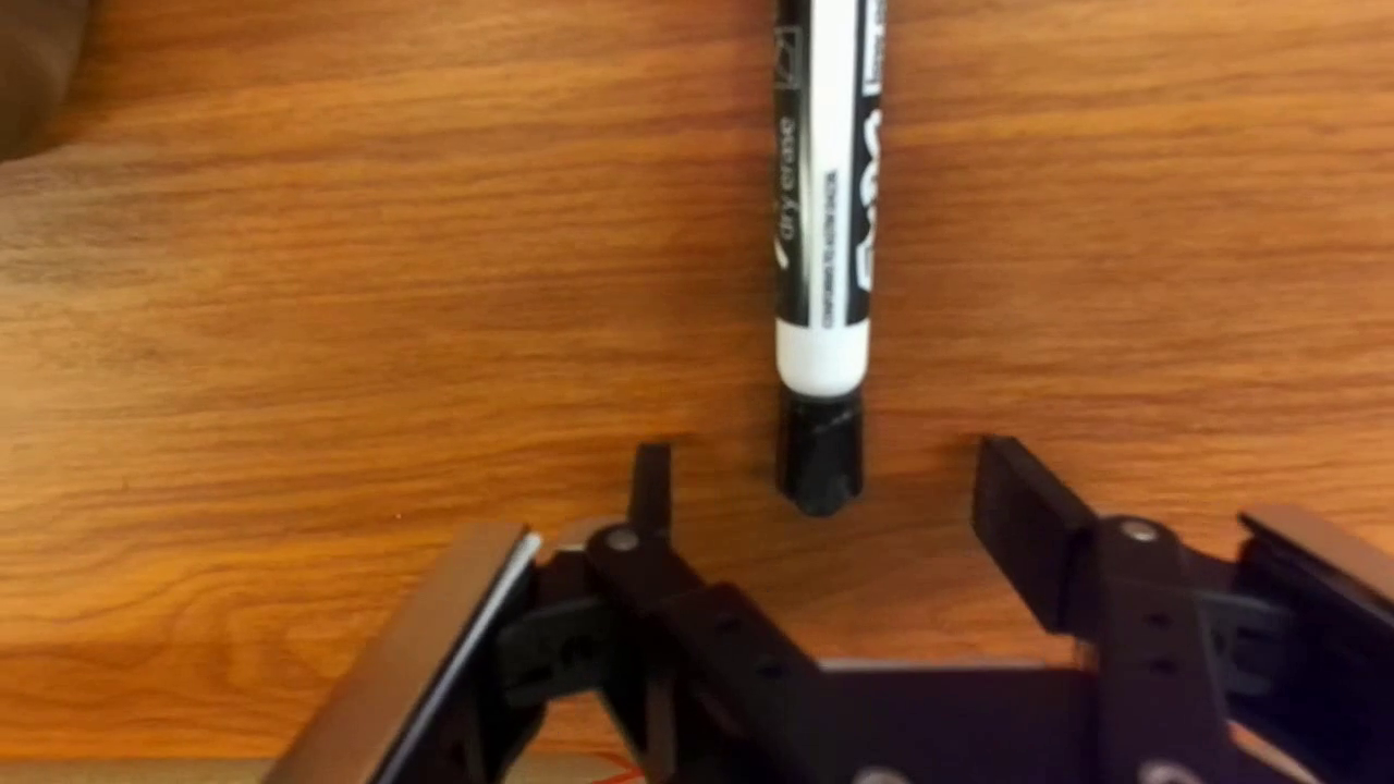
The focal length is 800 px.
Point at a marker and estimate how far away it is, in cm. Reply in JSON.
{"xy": [815, 442], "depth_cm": 17.0}
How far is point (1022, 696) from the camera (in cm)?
9.4
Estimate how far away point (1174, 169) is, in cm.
15.6
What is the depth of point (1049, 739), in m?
0.087
